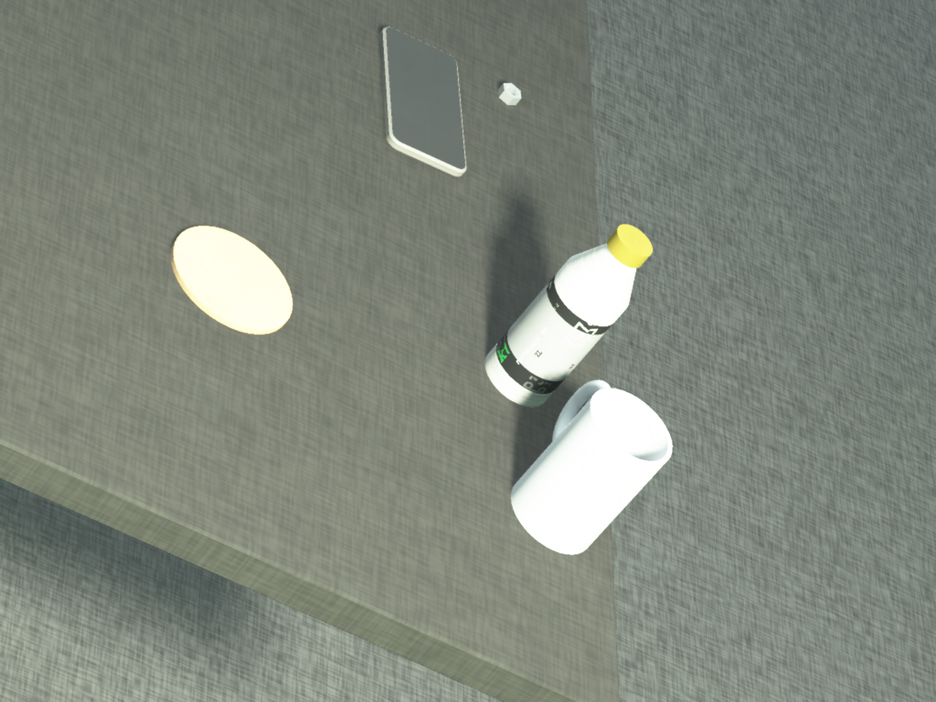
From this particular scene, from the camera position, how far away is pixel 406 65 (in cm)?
287.9

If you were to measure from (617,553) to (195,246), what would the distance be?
1298 mm

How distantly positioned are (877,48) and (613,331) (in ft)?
3.166

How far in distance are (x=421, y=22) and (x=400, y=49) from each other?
6.9 centimetres

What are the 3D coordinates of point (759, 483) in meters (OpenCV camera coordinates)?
(0.316, 0.144, 4.028)

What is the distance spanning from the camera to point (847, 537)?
13.306 feet

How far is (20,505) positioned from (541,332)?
2.763 feet

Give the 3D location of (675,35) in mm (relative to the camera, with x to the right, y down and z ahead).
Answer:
(257, -391, 4590)

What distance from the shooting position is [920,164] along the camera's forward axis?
4724 mm

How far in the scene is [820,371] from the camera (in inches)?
167.48

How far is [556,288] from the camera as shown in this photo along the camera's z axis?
8.627 ft

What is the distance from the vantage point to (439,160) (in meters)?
2.815

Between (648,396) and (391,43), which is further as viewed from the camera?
(648,396)

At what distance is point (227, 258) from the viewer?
2587 millimetres

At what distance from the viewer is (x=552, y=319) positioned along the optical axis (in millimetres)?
2632

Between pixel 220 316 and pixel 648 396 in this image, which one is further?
pixel 648 396

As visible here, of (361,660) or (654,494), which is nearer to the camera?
(361,660)
